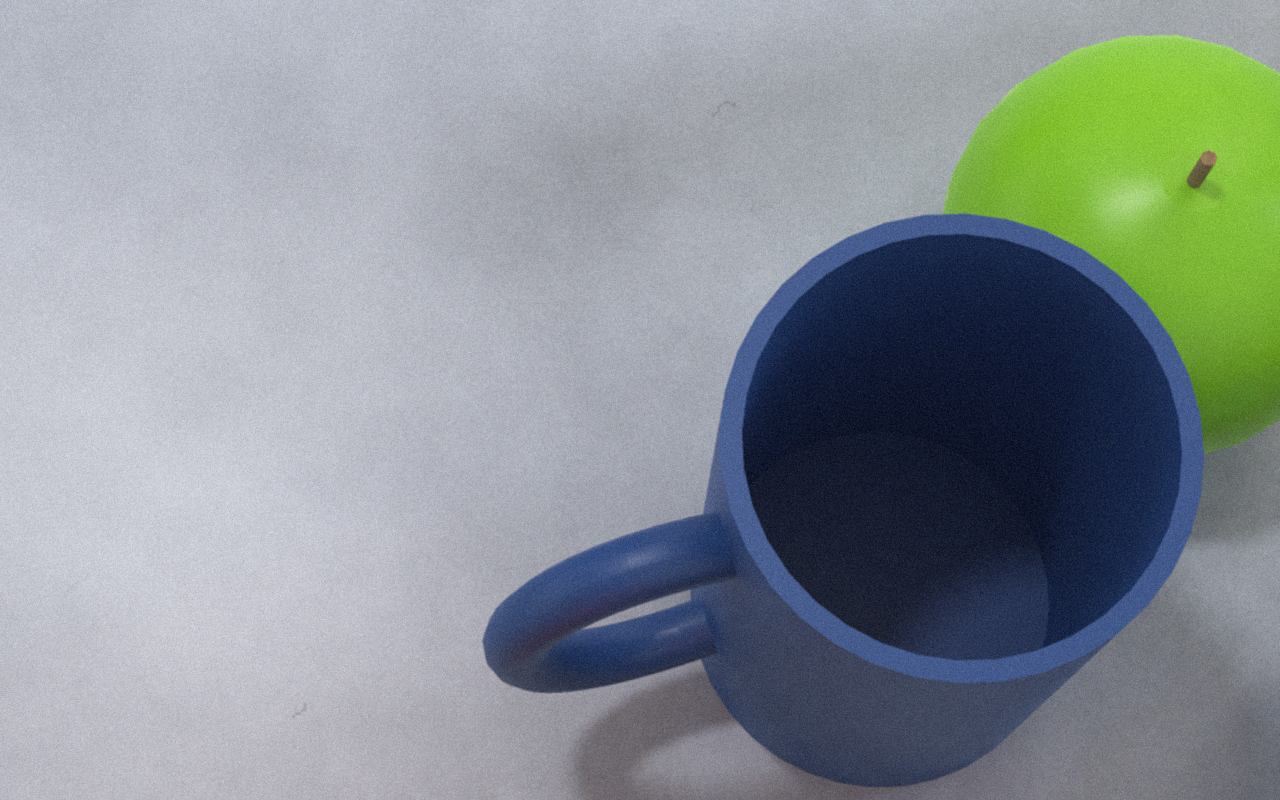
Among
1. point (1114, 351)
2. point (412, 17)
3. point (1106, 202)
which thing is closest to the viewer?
point (1114, 351)

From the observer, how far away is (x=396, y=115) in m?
0.484

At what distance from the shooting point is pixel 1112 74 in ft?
1.391

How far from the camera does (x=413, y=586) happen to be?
46.0 centimetres

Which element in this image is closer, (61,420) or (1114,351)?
(1114,351)

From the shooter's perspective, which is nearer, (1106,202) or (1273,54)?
(1106,202)

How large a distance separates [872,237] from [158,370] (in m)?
0.162

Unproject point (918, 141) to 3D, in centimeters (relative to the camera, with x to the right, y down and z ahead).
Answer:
(5.2, -4.8, 48.4)

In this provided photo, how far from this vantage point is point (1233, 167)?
41.3 centimetres

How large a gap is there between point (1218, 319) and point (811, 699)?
90mm

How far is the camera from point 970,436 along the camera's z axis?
0.452m

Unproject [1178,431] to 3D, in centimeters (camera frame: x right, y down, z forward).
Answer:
(7.3, 0.4, 35.5)

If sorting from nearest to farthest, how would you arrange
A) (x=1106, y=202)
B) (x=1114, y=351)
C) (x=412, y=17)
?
(x=1114, y=351) → (x=1106, y=202) → (x=412, y=17)

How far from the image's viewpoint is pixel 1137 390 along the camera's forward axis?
0.371m

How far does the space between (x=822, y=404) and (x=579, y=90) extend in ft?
0.284

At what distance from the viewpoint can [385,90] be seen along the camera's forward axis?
485mm

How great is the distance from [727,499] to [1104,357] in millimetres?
64

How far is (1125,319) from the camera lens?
0.361 metres

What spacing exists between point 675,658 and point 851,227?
96 millimetres

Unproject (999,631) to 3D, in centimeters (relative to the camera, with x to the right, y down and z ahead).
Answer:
(6.3, 4.1, 45.6)

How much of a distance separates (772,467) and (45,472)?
0.130 meters

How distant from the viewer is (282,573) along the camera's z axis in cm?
46.1
